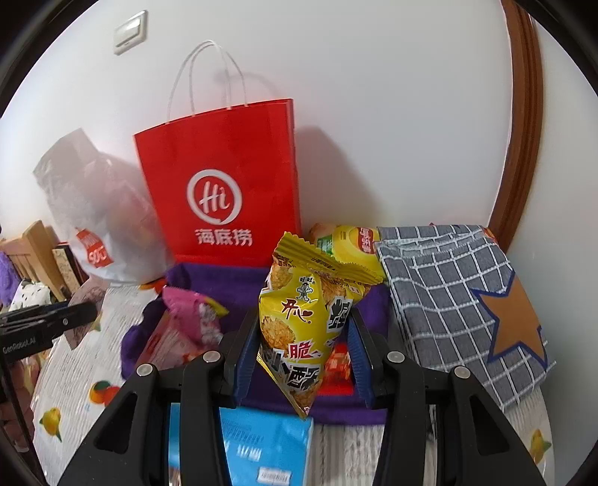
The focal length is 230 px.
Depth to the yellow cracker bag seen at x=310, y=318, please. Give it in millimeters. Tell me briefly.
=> 92 mm or so.
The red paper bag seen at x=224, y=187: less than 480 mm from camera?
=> yes
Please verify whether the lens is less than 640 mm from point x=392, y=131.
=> yes
